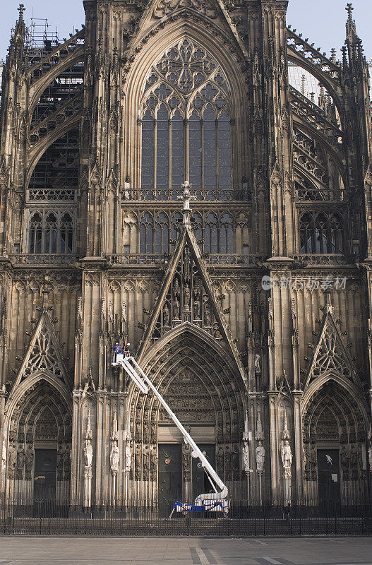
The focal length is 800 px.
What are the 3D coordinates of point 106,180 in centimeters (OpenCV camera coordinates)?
(-402, -519, 4088)

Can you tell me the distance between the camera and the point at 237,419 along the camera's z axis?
127 feet

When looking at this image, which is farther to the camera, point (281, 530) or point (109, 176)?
point (109, 176)

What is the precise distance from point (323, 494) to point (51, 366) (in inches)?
566

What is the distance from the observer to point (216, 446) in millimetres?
39156

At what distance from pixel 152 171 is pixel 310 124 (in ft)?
29.1

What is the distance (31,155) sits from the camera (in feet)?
140

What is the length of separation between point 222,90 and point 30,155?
11.2 metres

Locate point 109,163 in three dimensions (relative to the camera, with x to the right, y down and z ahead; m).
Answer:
(-3.95, -6.11, 41.28)

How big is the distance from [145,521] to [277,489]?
22.0 feet

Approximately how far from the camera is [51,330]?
129ft

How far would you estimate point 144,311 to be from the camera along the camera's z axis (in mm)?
39281

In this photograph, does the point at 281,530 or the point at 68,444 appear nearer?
the point at 281,530

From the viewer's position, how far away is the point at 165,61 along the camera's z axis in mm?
45188

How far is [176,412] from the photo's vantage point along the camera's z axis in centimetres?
3969

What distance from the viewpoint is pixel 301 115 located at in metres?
43.8

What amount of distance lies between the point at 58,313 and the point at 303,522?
1544cm

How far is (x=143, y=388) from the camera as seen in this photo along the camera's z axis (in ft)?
123

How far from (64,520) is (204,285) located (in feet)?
42.2

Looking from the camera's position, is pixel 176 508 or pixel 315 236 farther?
pixel 315 236

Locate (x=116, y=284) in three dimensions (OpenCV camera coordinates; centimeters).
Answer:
(-346, 12, 3975)
